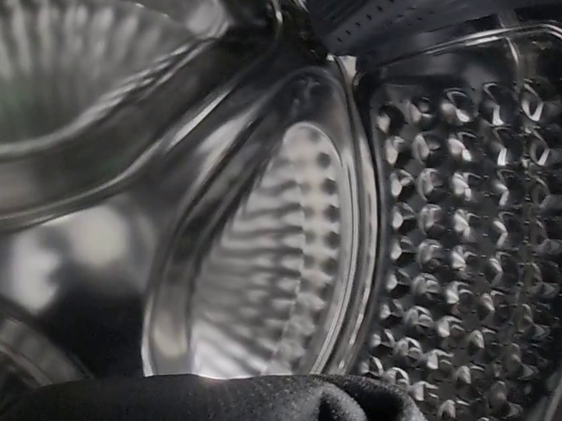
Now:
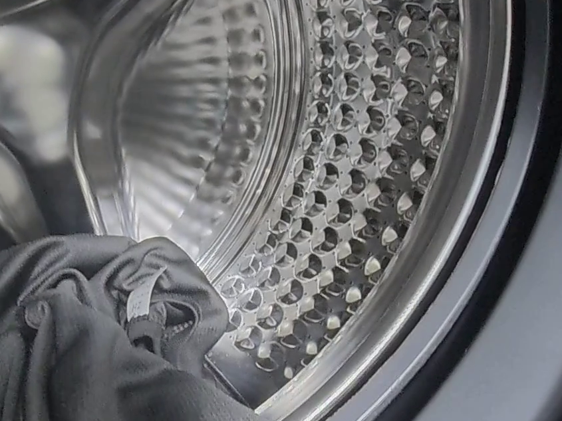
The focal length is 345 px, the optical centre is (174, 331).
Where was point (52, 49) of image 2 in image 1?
[124, 236]
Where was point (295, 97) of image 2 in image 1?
[375, 263]
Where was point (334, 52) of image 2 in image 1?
[420, 220]
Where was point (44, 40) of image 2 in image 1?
[115, 225]
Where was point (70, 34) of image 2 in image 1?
[144, 218]
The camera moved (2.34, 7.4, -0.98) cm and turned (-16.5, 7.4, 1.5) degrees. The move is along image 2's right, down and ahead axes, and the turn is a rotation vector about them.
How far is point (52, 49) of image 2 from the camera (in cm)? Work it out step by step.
In image 1: (124, 236)
Lens distortion: too large to triangulate
Depth ≈ 17.4 cm
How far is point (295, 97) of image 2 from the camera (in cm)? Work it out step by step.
In image 1: (375, 263)
Lens distortion: too large to triangulate
Depth ≈ 26.1 cm
